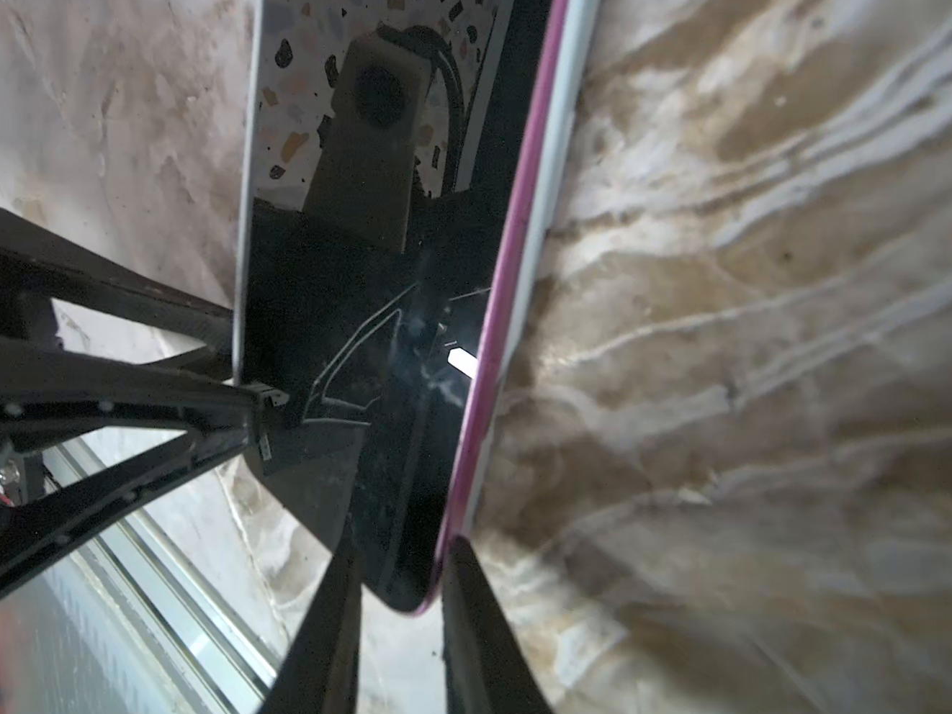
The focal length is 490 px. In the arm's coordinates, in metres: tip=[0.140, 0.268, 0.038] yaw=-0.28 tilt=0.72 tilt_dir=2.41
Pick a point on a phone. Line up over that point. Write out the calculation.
Phone: pixel (400, 353)
Where the gripper would land: (427, 536)
Error right in the image ~ -0.009 m
Error up in the image ~ 0.035 m
Image right, in the arm's axes = (cos(yaw), sin(yaw)) = (cos(-0.28), sin(-0.28)) = (0.961, -0.276)
Image up, in the arm's axes = (-sin(yaw), cos(yaw)) = (0.276, 0.961)
Move = error right * image right + error up * image up = -0.009 * (0.961, -0.276) + 0.035 * (0.276, 0.961) = (0.001, 0.036) m
Target = tip + move = (0.140, 0.268) + (0.001, 0.036) = (0.141, 0.304) m
Distance to move = sqrt(0.001**2 + 0.036**2) = 0.036 m
Lined up before moving (within 0.02 m)? 0.036 >= 0.02, so no
